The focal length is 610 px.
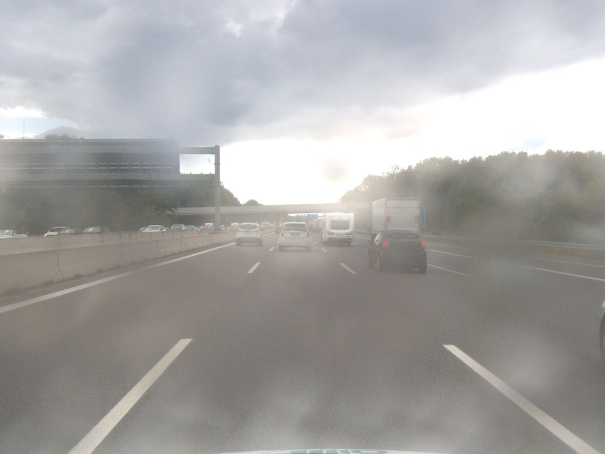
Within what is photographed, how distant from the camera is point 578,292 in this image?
49.4 ft

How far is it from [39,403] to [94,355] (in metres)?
1.97

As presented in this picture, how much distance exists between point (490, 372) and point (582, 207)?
6125 centimetres

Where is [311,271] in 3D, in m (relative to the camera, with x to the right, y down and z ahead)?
(0.31, 1.45, 20.71)

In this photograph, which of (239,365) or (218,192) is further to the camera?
(218,192)

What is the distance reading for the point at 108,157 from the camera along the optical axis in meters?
69.5

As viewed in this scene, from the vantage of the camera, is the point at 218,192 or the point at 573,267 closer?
the point at 573,267

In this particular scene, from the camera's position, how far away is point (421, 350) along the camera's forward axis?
772cm

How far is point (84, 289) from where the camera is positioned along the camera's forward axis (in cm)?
1438

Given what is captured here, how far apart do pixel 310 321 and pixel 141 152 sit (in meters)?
62.4

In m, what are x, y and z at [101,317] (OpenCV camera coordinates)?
(-3.25, 1.40, 9.92)

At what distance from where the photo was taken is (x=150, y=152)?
68.9 meters

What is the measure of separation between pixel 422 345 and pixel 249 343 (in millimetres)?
2244

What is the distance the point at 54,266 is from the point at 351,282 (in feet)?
26.0

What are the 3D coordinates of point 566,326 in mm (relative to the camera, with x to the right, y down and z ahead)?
(4172, 1497, 9633)

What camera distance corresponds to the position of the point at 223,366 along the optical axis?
661cm

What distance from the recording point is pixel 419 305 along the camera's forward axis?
12106 millimetres

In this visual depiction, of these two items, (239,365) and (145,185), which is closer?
(239,365)

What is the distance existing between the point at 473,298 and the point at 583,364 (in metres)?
6.55

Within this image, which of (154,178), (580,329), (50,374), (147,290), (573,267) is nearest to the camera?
(50,374)

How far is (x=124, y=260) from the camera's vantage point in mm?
22328

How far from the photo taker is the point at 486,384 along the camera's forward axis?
6.19 metres

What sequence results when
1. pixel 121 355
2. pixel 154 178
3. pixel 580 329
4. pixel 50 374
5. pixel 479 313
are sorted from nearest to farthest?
pixel 50 374, pixel 121 355, pixel 580 329, pixel 479 313, pixel 154 178
